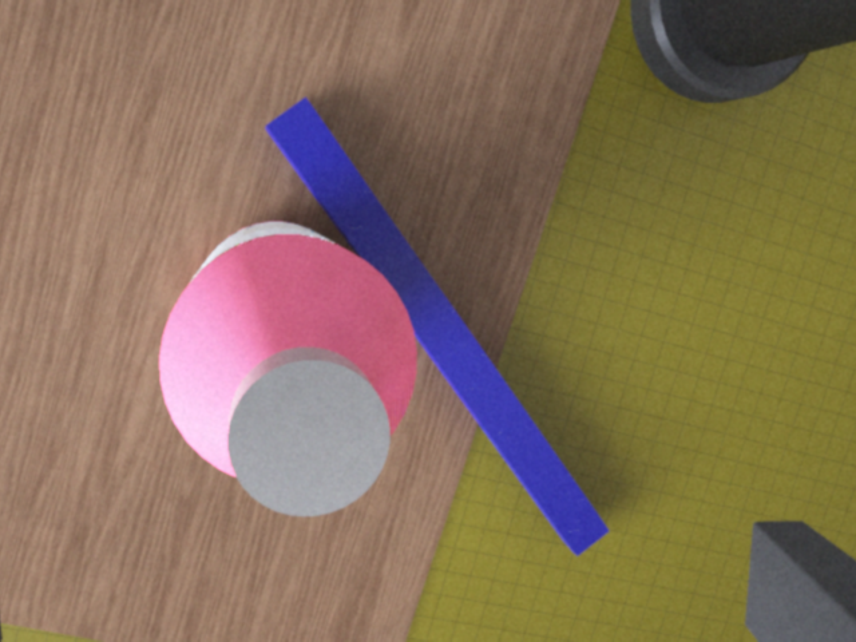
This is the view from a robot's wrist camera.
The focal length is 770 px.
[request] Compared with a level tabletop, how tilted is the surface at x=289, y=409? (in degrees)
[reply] approx. 0 degrees
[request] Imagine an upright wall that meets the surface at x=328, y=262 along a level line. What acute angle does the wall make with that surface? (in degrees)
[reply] approx. 26 degrees
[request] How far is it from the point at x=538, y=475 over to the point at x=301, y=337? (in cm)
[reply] approx. 23.4 cm
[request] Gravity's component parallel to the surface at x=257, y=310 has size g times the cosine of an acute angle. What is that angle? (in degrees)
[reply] approx. 26 degrees
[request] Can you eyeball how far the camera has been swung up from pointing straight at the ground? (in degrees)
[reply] approx. 16 degrees
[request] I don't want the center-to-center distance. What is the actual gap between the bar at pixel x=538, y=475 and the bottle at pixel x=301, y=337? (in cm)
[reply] approx. 0.7 cm
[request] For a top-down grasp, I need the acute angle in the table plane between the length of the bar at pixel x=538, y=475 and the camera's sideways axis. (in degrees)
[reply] approx. 55 degrees
